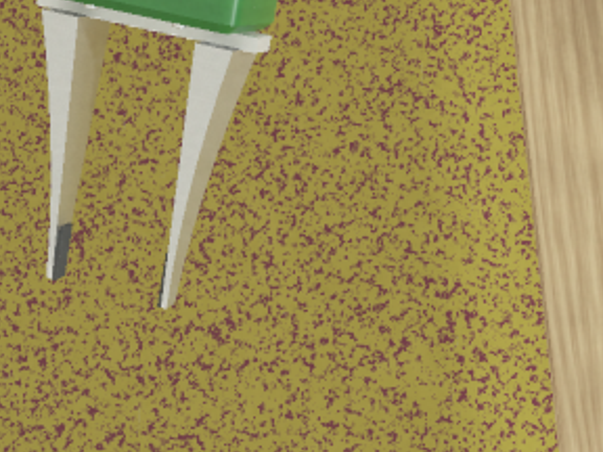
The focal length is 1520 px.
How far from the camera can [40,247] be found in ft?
5.368

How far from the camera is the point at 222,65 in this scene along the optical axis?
1.772 ft

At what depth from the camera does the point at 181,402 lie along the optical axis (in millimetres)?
1558

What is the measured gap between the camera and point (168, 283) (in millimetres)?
570

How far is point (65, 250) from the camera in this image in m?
0.587

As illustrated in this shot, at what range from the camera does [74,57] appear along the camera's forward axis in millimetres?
556
